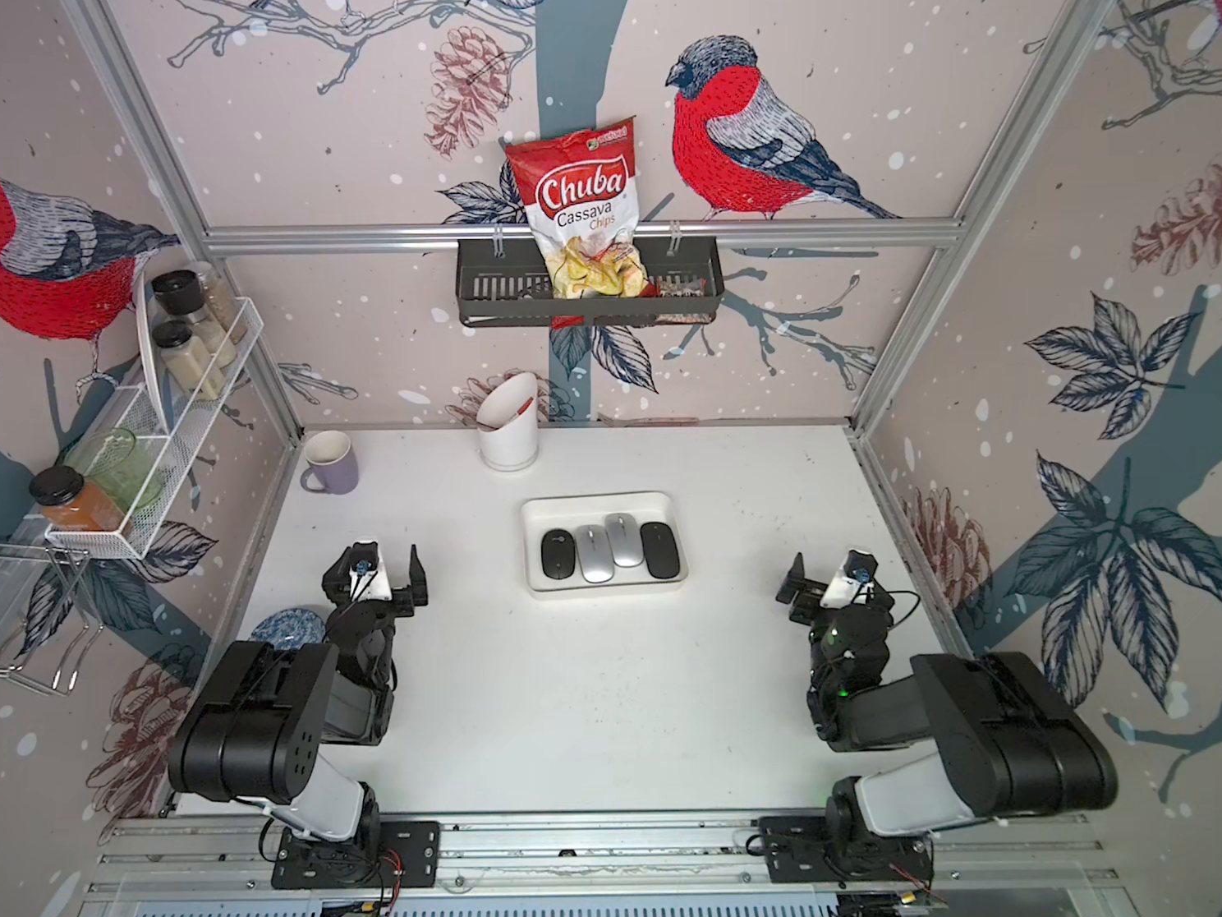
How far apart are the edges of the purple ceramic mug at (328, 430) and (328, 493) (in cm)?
11.5
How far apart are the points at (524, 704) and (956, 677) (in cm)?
55.7
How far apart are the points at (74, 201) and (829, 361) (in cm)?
123.6
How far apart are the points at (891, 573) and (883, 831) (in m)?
0.510
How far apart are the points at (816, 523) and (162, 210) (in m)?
1.168
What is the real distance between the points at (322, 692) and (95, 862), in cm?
52.8
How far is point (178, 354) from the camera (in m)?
0.765
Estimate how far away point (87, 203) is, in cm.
74.2
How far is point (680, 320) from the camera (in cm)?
91.0
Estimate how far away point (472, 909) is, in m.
0.712
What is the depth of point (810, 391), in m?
1.231
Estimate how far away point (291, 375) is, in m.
1.174
